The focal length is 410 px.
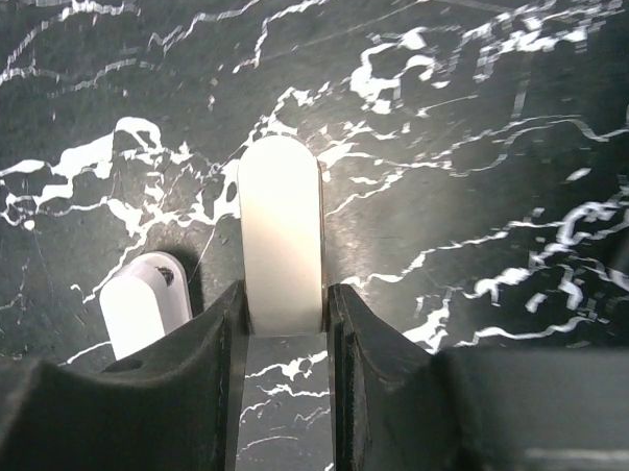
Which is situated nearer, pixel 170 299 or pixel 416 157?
pixel 170 299

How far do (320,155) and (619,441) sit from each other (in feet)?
0.576

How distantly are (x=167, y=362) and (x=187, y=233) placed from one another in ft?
0.418

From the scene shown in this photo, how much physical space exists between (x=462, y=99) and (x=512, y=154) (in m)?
0.037

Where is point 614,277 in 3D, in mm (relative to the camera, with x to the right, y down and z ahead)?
(158, 22, 213)

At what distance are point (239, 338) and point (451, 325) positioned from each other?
0.433 ft

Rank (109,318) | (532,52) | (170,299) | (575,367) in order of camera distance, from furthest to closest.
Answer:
1. (532,52)
2. (170,299)
3. (109,318)
4. (575,367)

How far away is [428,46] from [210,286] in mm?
154

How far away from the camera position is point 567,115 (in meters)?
0.203

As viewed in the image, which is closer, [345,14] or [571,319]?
[345,14]

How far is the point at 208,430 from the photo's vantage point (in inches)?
3.19

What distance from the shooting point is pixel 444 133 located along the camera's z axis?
19.9 centimetres

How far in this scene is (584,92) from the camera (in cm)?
20.3

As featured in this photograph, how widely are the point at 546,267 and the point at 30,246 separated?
255mm

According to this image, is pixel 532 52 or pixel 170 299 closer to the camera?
pixel 170 299

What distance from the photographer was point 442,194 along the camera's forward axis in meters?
0.203

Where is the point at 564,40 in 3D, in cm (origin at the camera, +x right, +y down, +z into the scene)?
(12.2, -9.5, 19.9)

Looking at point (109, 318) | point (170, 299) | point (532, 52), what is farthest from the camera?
point (532, 52)

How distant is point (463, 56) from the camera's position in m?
0.196

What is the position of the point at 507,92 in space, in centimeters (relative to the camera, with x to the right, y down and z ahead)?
(9.4, -7.0, 20.0)

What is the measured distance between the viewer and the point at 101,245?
19.2 cm

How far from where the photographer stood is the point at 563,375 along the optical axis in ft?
0.107

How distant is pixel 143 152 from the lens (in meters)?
0.189
